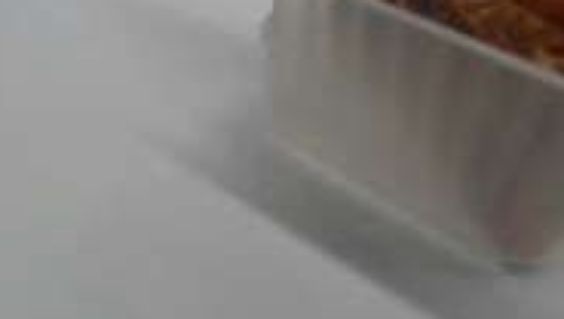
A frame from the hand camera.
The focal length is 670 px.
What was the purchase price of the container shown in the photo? The photo cannot tell.
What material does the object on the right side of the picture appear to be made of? Translucent plastic, it appears.
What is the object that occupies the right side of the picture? A food container or tub.
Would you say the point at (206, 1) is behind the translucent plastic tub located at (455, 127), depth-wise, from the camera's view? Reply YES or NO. YES
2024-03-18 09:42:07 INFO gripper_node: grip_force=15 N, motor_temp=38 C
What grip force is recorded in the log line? 15 N.
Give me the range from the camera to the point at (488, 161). ~0.237 m
